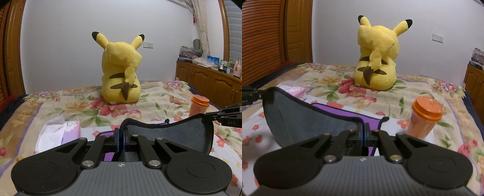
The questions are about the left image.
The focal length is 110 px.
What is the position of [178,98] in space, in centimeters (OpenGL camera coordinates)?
(41.1, 4.4, -75.9)

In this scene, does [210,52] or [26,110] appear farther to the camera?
[210,52]

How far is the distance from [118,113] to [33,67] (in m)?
1.588

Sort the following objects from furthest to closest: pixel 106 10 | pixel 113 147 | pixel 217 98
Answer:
1. pixel 106 10
2. pixel 217 98
3. pixel 113 147

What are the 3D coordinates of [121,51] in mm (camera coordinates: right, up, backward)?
(-2, 273, -529)

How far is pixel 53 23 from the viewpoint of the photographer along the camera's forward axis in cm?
104.2

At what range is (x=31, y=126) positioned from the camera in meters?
0.375

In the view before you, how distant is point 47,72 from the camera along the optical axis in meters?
1.334

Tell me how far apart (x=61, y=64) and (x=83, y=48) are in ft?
1.270

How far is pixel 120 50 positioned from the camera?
0.528 meters

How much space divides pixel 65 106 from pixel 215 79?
64.48 inches

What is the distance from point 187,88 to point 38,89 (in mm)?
1982

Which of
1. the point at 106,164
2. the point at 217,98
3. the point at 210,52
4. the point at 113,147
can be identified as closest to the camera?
the point at 106,164

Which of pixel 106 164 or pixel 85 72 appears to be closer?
pixel 106 164

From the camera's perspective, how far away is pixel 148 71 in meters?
1.731

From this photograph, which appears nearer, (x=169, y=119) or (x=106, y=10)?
(x=169, y=119)

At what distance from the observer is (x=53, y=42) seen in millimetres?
1177

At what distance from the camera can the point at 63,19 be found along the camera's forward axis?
1070 mm

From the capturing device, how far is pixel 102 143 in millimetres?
88

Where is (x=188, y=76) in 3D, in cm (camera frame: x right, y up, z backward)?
(107.1, 46.3, -155.2)

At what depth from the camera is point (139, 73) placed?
1.718 meters

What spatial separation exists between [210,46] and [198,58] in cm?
40.9

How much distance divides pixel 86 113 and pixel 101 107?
9.4 cm
